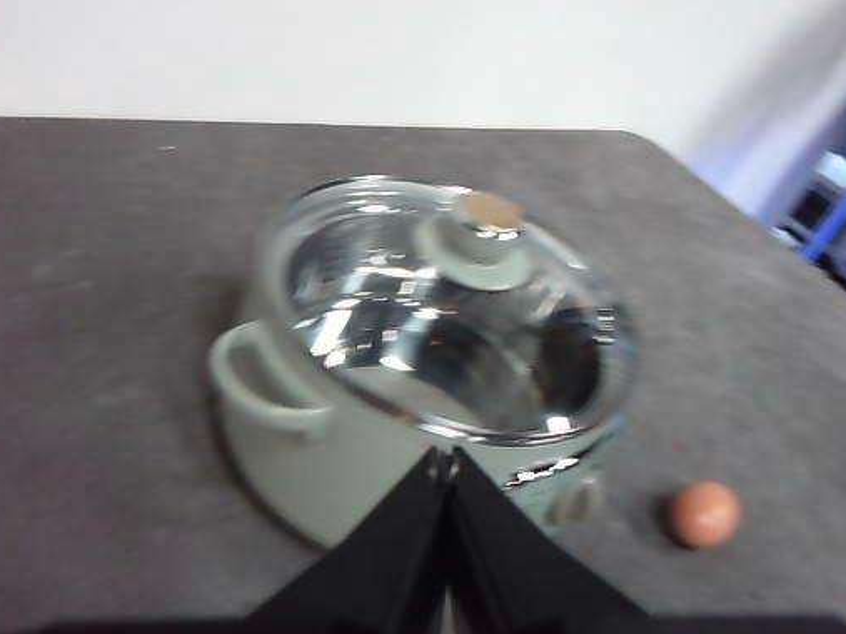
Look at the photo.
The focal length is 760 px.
From the camera's view, is the claim 'the egg at (x=705, y=509) is not right of the lid' mistaken? Answer: yes
If the arm must stay on the far side of the lid from the egg at (x=705, y=509), which side of the lid should it be on, left or right? Answer: left
